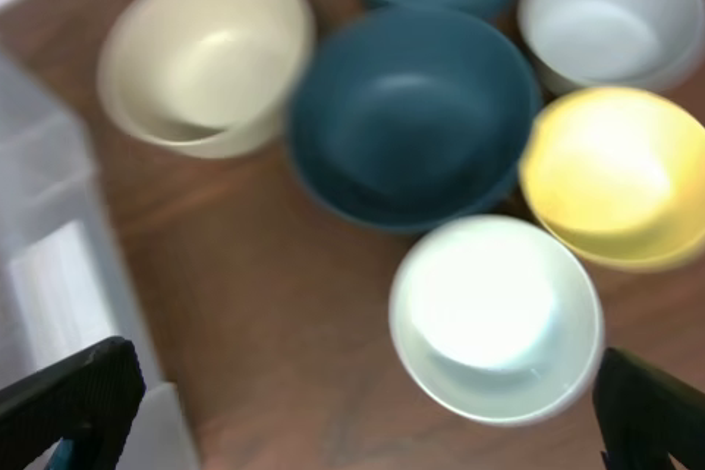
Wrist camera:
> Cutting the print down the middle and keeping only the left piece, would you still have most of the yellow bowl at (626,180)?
no
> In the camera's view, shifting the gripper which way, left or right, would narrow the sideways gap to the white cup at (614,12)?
right
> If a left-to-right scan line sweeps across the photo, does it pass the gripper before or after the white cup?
before
